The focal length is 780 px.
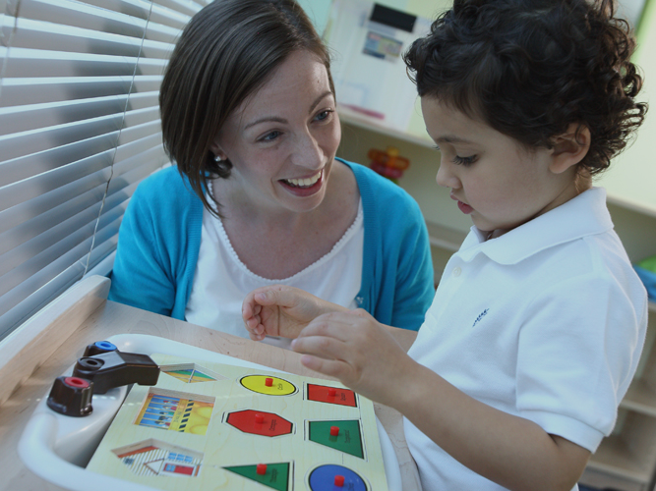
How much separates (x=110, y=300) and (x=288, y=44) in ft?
1.85

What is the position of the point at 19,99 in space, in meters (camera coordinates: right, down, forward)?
(-0.34, -0.16, 0.87)

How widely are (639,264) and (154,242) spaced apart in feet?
6.60

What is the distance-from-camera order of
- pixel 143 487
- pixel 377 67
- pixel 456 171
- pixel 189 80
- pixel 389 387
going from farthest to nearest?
pixel 377 67
pixel 189 80
pixel 456 171
pixel 389 387
pixel 143 487

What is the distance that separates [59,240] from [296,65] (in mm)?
459

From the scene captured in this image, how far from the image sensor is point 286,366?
1053 millimetres

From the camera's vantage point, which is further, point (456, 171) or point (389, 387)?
point (456, 171)

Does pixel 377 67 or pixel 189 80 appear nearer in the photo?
pixel 189 80

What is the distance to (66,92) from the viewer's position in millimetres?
1043

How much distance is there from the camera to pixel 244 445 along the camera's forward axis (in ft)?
2.44

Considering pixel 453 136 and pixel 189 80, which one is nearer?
pixel 453 136

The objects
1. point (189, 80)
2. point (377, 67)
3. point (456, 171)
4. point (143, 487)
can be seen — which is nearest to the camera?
point (143, 487)

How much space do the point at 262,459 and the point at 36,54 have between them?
1.74ft

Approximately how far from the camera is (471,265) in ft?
3.22

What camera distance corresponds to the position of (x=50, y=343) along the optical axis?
3.33 ft

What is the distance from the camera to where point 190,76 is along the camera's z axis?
125 centimetres

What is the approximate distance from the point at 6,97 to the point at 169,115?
493mm

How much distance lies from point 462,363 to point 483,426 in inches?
6.1

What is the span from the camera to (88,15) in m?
1.05

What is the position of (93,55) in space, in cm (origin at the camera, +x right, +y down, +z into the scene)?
(-33, -27, 112)

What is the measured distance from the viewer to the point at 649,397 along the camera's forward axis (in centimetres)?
285

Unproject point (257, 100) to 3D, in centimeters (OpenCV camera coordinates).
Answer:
(-11, -23, 124)

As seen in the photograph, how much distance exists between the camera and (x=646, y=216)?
2884mm
